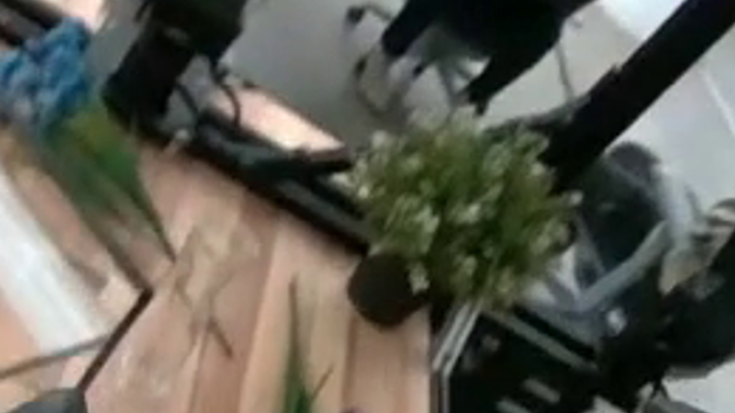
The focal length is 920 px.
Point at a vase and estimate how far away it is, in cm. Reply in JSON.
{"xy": [385, 301], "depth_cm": 86.4}
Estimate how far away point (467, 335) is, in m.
0.92
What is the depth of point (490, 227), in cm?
76.0
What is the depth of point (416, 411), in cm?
82.3
